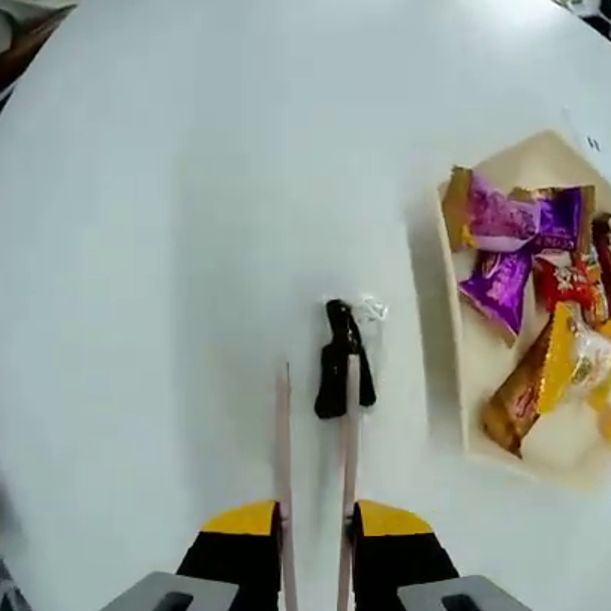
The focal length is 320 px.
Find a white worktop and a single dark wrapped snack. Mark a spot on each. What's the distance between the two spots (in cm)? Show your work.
White worktop: pixel (163, 211), depth ≈ 14.0 cm
Single dark wrapped snack: pixel (336, 360), depth ≈ 13.9 cm
Offset in the image plane ≈ 11.7 cm
Depth offset = 14.0 - 13.9 = 0.1 cm
Straight-line distance = sqrt(offset in the image plane^2 + depth offset^2) = sqrt(11.7^2 + 0.1^2) = 11.7 cm
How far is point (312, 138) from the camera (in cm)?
14.2
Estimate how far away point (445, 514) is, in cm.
15.0
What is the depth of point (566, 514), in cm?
15.5
